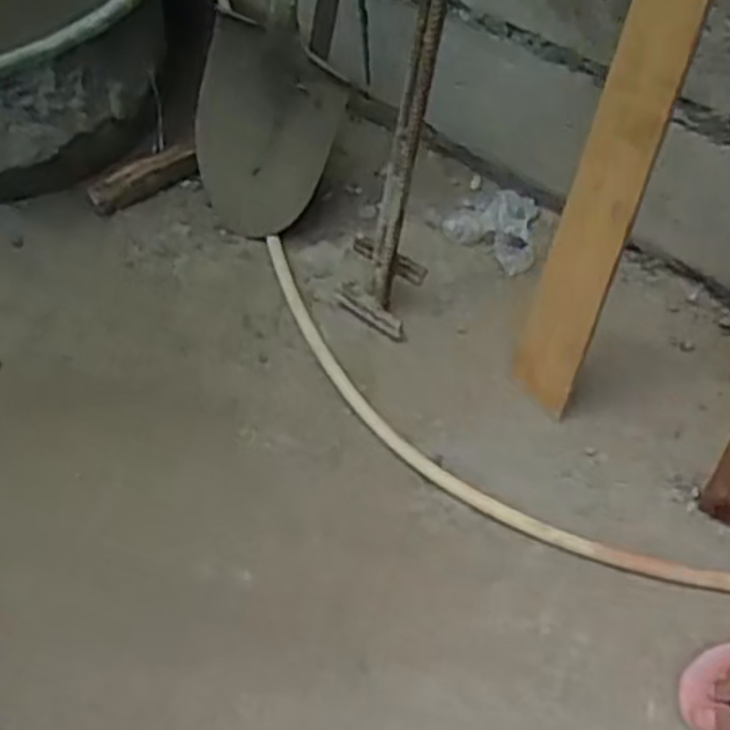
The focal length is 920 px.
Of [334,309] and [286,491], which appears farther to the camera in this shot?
[334,309]

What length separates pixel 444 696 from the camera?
889 mm

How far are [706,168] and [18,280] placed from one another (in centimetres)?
94.9

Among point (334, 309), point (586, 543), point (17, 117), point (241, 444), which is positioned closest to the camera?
point (586, 543)

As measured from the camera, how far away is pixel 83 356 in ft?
4.07

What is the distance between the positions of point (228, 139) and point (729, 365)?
0.77 metres

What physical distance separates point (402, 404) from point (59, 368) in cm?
46.6

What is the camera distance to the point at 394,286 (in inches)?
48.15

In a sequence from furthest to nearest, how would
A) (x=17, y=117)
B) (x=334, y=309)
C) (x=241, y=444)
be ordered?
(x=17, y=117)
(x=334, y=309)
(x=241, y=444)

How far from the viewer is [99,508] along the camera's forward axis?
1.05m

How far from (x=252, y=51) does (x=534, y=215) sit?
45.9 cm

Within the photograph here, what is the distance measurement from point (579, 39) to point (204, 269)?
23.68 inches

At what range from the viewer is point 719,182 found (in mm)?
1031

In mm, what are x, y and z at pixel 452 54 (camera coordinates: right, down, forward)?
(122, -432, 1254)

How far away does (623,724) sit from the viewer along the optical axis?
2.804 ft

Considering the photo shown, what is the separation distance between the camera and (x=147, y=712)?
0.91m

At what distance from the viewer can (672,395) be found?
42.42 inches

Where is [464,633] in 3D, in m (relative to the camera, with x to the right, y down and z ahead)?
(0.099, 0.266, 0.927)

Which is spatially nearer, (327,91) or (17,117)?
(327,91)

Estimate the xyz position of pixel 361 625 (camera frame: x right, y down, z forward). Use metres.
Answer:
(-0.003, 0.262, 0.945)

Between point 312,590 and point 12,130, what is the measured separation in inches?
34.15

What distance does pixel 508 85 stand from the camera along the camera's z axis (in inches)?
47.56

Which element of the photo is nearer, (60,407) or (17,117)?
(60,407)
